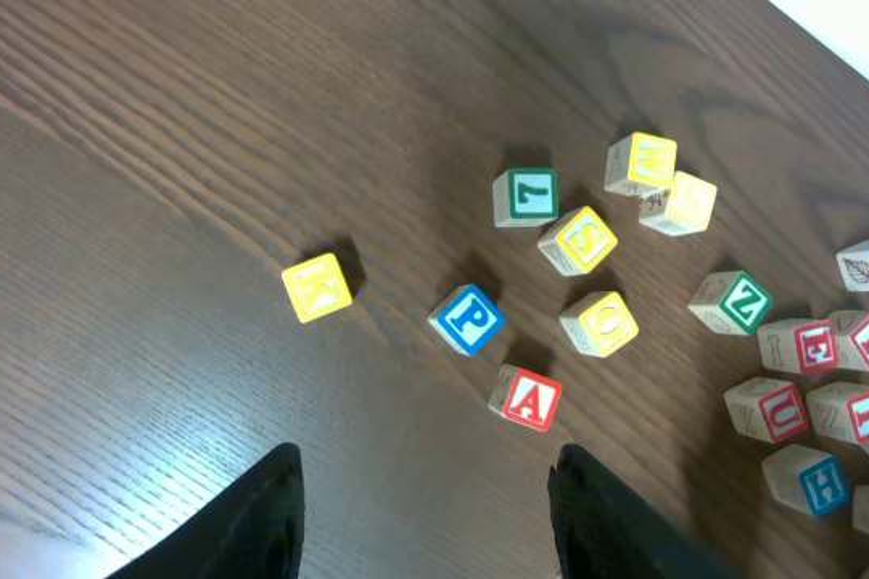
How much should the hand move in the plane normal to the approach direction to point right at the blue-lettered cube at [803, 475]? 24.0 cm to the right, then 17.6 cm down
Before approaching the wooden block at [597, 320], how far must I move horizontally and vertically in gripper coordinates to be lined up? 10.3 cm to the right, then 7.9 cm down
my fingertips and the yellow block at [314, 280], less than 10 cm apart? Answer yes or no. no
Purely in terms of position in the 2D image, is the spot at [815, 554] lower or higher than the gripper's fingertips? lower
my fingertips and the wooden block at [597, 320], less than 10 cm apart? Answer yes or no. no
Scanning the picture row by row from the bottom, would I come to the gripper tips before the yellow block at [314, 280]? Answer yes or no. yes
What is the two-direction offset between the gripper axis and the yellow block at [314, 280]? 5.8 cm to the left, then 4.7 cm down
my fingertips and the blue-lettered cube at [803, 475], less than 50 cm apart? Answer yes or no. yes
